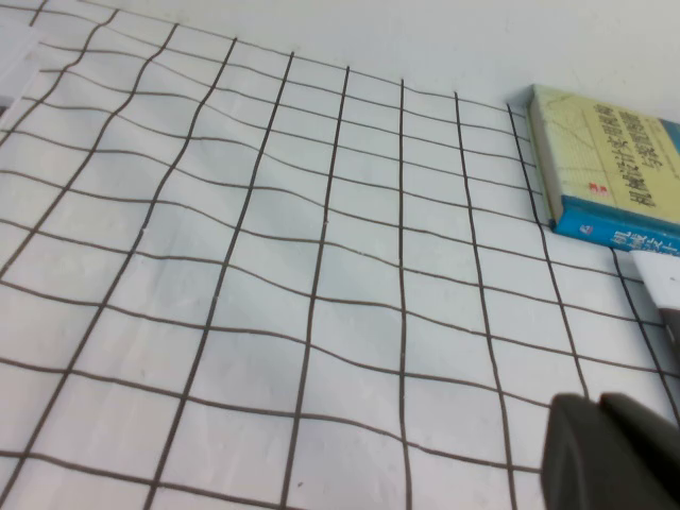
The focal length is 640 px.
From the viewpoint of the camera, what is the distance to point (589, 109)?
542 millimetres

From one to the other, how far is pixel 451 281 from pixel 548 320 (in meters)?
0.059

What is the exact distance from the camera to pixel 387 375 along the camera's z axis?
1.013 ft

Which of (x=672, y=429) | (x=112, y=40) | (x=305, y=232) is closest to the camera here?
(x=672, y=429)

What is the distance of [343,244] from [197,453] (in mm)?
158

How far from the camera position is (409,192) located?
0.431 m

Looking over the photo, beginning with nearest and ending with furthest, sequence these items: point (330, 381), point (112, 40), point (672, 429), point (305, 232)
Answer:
point (672, 429) → point (330, 381) → point (305, 232) → point (112, 40)

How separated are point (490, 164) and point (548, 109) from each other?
85mm

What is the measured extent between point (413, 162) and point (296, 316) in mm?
186

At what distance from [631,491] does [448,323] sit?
262 millimetres

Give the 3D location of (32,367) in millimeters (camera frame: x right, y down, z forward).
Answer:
(-126, 40, 267)

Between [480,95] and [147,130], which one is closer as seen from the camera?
[147,130]

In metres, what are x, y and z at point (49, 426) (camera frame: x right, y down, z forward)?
(-0.111, 0.061, 0.250)

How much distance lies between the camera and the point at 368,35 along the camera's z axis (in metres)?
0.533

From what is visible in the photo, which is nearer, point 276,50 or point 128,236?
point 128,236

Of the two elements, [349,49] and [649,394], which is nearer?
[649,394]

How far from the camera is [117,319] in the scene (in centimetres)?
29.5

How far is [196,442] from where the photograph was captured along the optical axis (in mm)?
260

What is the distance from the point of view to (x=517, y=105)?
1.859ft

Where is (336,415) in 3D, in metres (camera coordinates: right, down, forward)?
(-0.001, 0.065, 0.284)

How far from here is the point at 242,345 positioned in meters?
0.301

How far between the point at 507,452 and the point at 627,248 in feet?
0.675

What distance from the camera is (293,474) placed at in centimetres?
25.9
